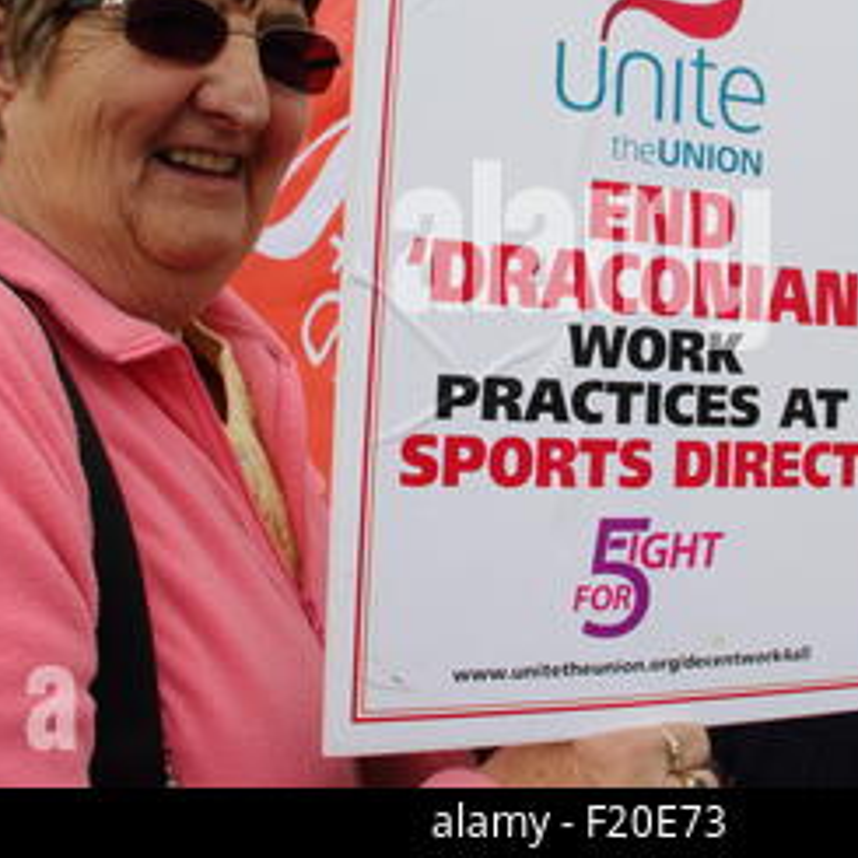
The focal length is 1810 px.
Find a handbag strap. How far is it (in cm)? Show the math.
Position in the image: (113, 614)
Opposite edges: (36, 299), (141, 786)
Apparent span = sqrt((141 - 36)**2 + (786 - 299)**2) = 498 px
True span ~ 34.0 cm
Distance from the camera = focal length * true span / apparent span = 1810 * 34.0 / 498 = 123.6 cm
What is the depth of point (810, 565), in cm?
147.7
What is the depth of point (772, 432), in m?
1.469
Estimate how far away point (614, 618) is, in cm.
140.1
